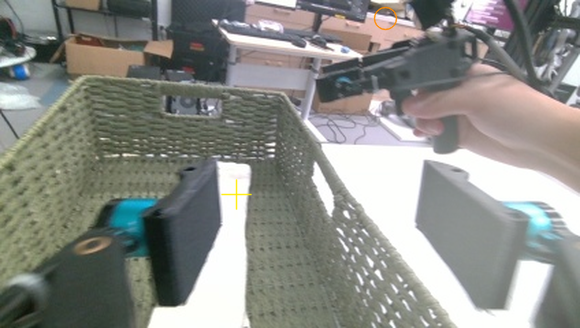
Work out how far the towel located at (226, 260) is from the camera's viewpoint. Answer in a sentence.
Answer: In camera coordinates, the towel located at (226, 260) has a depth of 293 mm.
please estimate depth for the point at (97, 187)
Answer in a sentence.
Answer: Looking through the camera, the point at (97, 187) is about 361 mm away.
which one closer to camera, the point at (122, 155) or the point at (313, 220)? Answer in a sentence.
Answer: Of the point at (122, 155) and the point at (313, 220), the lower depth value goes to the point at (313, 220).
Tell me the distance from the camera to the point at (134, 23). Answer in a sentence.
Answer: In camera coordinates, the point at (134, 23) has a depth of 2709 mm.
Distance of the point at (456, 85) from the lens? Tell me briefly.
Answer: The point at (456, 85) is at a depth of 241 mm.
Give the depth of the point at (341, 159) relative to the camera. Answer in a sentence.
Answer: In this image, the depth of the point at (341, 159) is roughly 559 mm.
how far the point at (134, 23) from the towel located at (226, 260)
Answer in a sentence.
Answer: The estimated distance from the towel located at (226, 260) to the point at (134, 23) is 3102 mm.
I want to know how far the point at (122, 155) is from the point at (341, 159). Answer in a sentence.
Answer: Taking depth into account, the point at (122, 155) and the point at (341, 159) are 363 mm apart.
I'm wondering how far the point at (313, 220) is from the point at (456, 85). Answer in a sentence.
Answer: The point at (313, 220) lies at a distance from the point at (456, 85) of about 185 mm.
